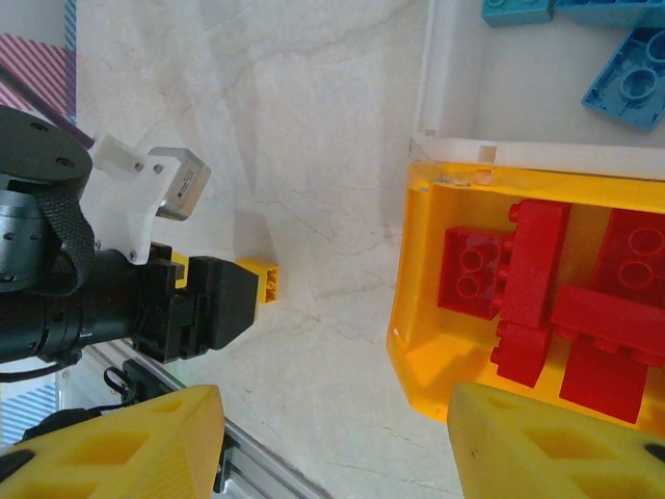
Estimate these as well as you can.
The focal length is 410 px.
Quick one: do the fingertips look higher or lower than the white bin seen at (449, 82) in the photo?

Lower

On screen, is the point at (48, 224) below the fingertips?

No

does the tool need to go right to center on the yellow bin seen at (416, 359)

Yes

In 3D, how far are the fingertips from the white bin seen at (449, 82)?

18 centimetres

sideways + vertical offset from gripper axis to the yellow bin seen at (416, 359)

5 centimetres to the right and 8 centimetres down

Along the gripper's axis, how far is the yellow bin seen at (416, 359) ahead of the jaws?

11 centimetres

